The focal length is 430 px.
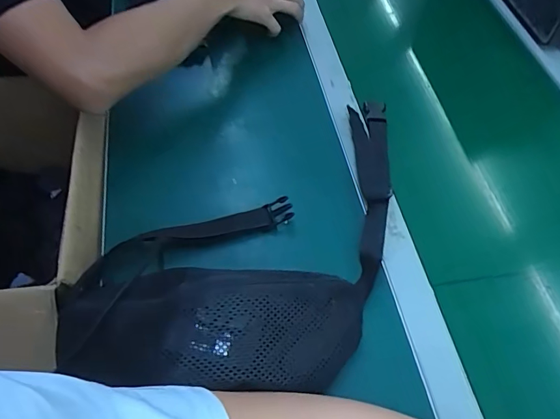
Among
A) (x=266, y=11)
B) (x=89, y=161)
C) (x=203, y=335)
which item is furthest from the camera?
(x=266, y=11)

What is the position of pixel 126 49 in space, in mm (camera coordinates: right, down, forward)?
(-173, -179, 488)

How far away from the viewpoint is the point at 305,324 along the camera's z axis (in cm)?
36.8

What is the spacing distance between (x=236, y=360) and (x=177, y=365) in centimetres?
4.6

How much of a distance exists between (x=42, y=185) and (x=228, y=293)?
51.6 cm

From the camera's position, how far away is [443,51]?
1571 millimetres

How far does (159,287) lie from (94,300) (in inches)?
2.98

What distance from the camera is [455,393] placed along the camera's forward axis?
17.69 inches

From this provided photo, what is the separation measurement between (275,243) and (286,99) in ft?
0.884

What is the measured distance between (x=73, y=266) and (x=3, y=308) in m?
0.071

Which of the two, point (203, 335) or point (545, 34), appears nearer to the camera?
point (203, 335)

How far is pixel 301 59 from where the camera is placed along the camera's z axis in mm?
677

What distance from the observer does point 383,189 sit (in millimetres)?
498

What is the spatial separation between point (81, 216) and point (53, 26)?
0.663ft

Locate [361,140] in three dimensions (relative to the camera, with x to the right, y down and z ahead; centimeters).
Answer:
(10.6, -8.9, 56.6)

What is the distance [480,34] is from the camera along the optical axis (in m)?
1.453

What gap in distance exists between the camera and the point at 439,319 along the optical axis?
0.478m

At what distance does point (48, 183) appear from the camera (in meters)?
0.724

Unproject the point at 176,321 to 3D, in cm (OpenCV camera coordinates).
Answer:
(-8.3, 9.0, 35.1)

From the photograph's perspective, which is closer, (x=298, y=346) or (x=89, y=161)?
(x=298, y=346)

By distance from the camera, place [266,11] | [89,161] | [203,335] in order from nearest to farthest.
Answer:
[203,335] < [89,161] < [266,11]

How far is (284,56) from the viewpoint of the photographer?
0.687 metres

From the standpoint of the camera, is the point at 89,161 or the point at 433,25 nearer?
the point at 89,161
